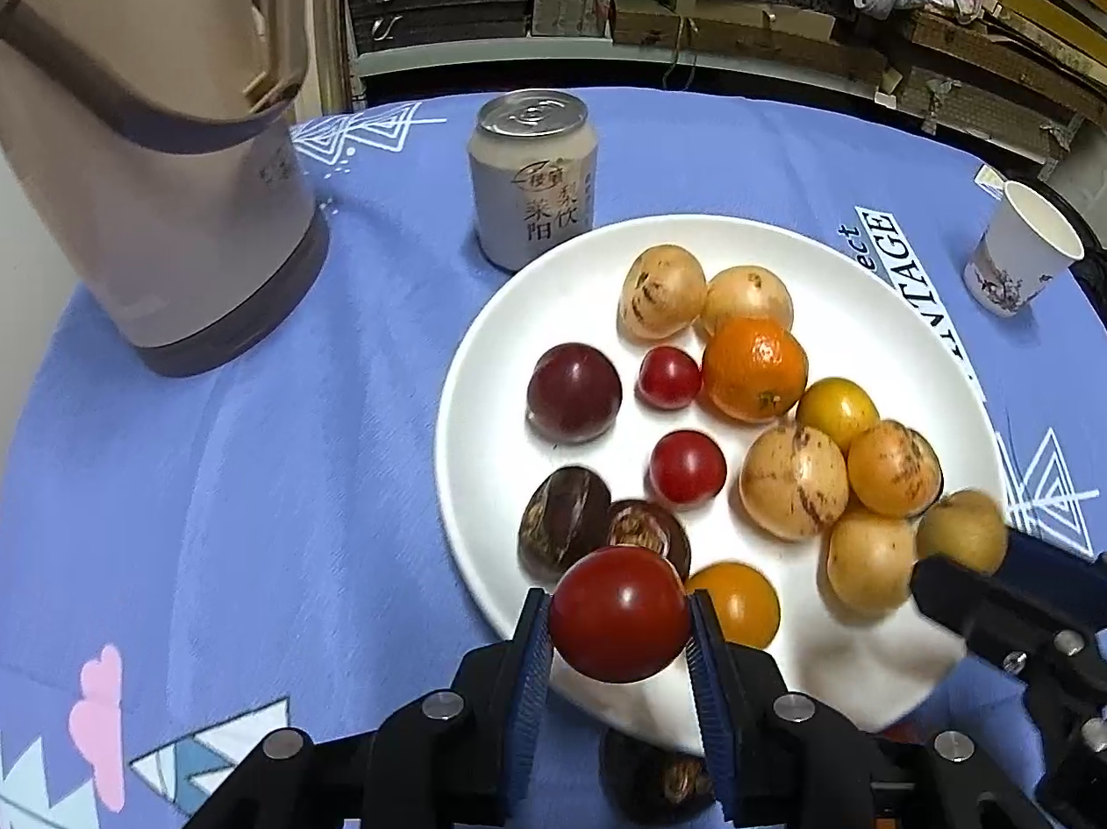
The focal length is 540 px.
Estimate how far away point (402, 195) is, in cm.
30.6
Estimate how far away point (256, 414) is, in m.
0.236
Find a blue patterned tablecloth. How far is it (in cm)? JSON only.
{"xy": [206, 485], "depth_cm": 21.6}
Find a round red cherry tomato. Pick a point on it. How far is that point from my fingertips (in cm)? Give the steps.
Where the fingertips would meet: at (619, 609), depth ≈ 13.1 cm
Round red cherry tomato: at (619, 613), depth ≈ 10.4 cm
Forward = object depth − fingertip depth = 10.4 − 13.1 = -2.7 cm
Right of the fingertips ≈ 0.0 cm
Down from the fingertips ≈ -0.6 cm
Distance = √(forward² + right² + down²) = √((-2.7)² + 0.0² + (-0.6)²) = 2.8 cm
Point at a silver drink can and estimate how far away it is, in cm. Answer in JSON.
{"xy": [532, 179], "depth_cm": 22.5}
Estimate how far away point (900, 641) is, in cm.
19.9
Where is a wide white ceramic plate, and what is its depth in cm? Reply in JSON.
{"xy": [881, 293], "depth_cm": 26.2}
